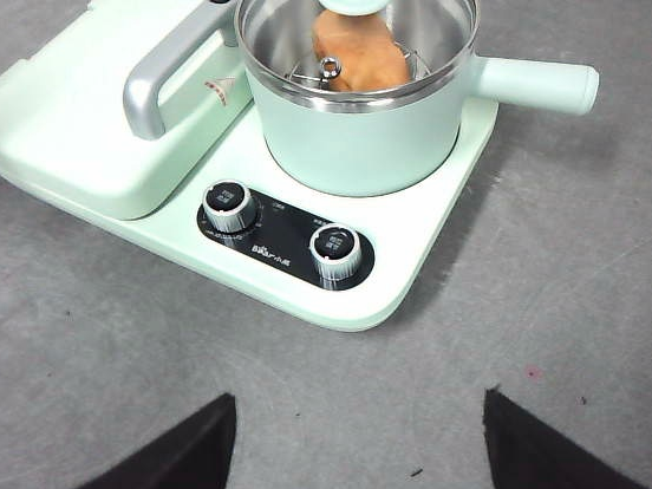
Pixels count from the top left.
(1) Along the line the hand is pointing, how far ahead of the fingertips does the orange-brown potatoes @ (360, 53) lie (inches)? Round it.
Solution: 11 inches
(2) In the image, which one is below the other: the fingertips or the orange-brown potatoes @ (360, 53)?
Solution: the fingertips
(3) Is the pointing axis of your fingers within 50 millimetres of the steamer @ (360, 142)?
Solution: yep
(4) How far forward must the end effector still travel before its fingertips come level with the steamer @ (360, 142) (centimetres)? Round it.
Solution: 24 centimetres
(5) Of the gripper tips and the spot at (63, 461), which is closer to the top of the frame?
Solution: the gripper tips
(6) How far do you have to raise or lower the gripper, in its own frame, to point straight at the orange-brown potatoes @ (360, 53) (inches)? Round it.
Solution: 3 inches up
